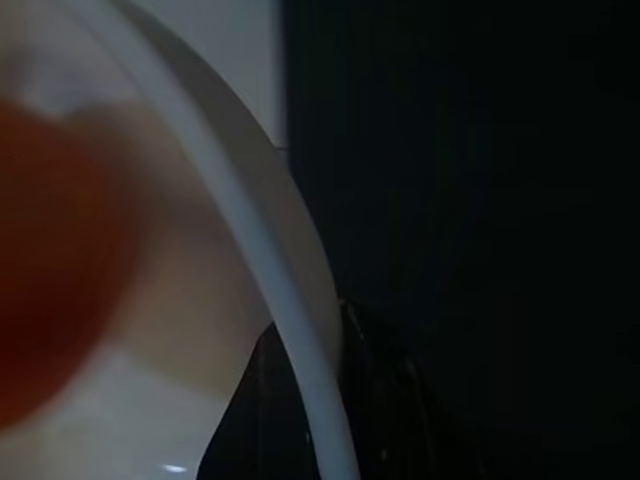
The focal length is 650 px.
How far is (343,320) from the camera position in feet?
0.25

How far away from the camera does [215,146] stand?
0.211ft

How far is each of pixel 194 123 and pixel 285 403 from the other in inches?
1.24

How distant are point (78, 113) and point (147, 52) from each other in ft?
0.19

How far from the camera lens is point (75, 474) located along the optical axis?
14.6cm

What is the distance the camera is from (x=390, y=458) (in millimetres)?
66

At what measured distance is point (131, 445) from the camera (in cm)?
14.9

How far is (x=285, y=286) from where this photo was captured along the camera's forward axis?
0.07m

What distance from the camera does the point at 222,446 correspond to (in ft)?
0.23

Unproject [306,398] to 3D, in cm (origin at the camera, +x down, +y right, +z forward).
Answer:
(1.7, -0.1, 6.8)

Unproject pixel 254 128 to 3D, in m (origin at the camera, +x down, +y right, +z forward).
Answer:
(-0.015, -0.009, 0.088)

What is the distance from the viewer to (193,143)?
0.211ft

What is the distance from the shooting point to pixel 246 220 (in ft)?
0.22

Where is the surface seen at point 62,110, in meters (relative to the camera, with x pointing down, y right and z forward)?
(-0.024, -0.047, 0.117)
